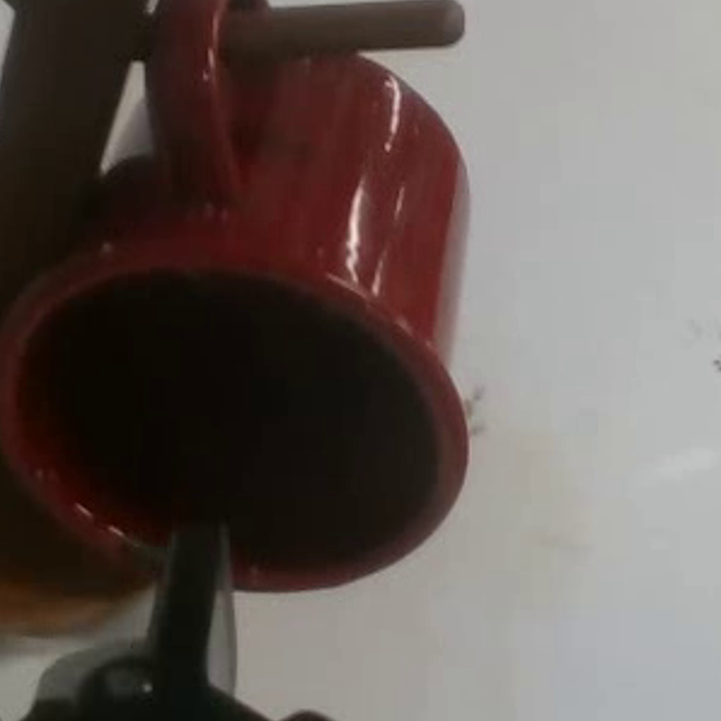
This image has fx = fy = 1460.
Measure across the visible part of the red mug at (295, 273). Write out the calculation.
Physical size ≈ 11.7 cm
Opposite edges: (164, 544), (392, 76)
Size in pixels = √((392 − 164)² + (544 − 76)²) = 521 px
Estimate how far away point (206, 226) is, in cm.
27.7
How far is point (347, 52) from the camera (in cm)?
27.8
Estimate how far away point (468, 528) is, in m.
0.41
